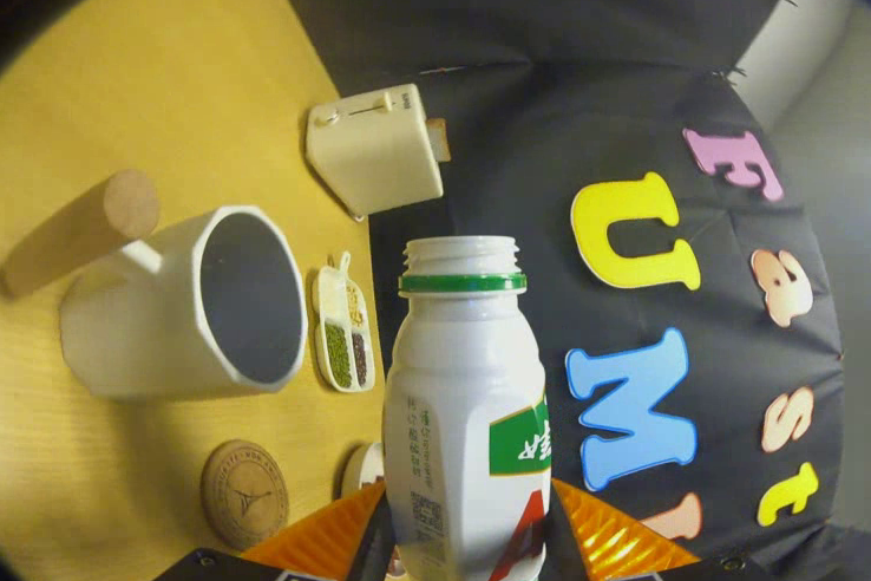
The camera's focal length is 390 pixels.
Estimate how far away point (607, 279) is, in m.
0.810
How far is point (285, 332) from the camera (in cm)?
13.7
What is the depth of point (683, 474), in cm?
76.3
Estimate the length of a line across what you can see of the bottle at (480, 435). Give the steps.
True size ≈ 4.8 cm
Endpoints: (384, 435), (550, 435)
Apparent size = 550 - 384 = 166 px
